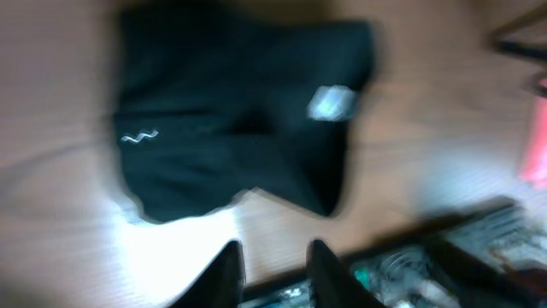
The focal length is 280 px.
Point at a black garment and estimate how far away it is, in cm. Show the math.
Position in the image: (225, 73)
Edge pixels: (118, 107), (348, 123)
Span in pixels = √((348 - 118)² + (123 - 107)²) = 231 px
Real span ≈ 24.0 cm
Distance from the camera = focal length · real span / span in pixels = 280 · 24.0 / 231 = 29.1 cm
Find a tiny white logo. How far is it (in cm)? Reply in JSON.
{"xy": [143, 135], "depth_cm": 25.3}
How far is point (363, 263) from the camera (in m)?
0.368
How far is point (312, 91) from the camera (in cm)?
30.5
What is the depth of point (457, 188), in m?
0.430
